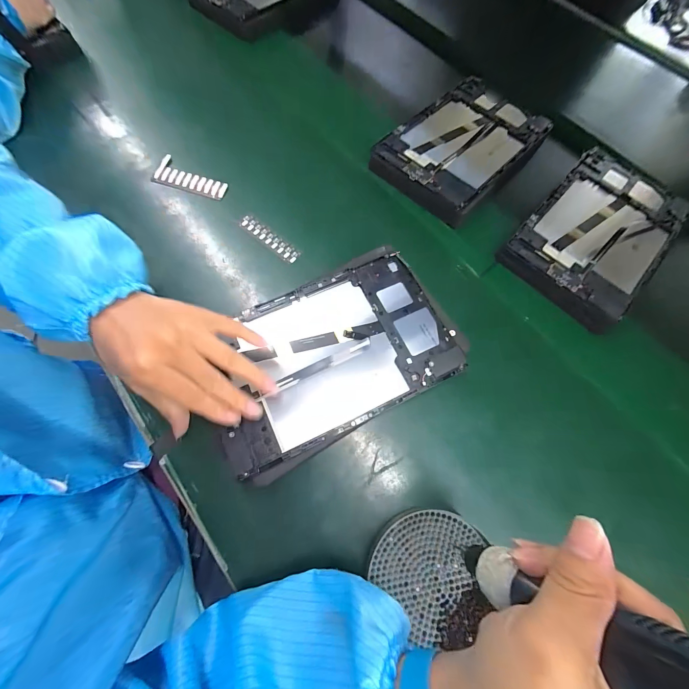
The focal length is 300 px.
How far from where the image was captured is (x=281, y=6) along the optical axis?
0.516 m

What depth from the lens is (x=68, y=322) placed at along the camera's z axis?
0.737 feet

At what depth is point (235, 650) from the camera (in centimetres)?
19.8

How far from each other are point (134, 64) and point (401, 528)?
980 millimetres

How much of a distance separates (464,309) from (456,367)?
8.9 centimetres

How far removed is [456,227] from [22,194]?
0.431m

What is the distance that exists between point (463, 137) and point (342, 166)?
371 mm

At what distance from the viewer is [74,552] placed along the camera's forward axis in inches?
8.04

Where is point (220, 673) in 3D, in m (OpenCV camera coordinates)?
(-0.090, 0.238, 0.216)

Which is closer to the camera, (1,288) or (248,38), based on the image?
(1,288)

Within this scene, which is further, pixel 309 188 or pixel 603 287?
pixel 309 188

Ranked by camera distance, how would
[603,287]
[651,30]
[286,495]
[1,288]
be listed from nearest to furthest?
[1,288] → [286,495] → [603,287] → [651,30]

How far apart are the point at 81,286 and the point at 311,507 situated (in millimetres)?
259

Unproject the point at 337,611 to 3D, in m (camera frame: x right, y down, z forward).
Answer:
(-0.005, 0.189, 0.211)

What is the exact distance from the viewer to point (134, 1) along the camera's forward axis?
0.573 meters

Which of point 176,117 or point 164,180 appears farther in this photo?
point 176,117

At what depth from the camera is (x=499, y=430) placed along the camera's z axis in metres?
0.295

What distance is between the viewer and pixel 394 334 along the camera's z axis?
0.302m

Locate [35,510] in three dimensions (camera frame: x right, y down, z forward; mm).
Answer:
(-201, 108, 194)

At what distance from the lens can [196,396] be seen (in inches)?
8.90

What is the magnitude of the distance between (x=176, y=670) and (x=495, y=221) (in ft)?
1.710

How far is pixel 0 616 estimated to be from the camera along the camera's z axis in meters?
0.160

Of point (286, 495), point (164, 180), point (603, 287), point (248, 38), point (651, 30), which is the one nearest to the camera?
point (286, 495)
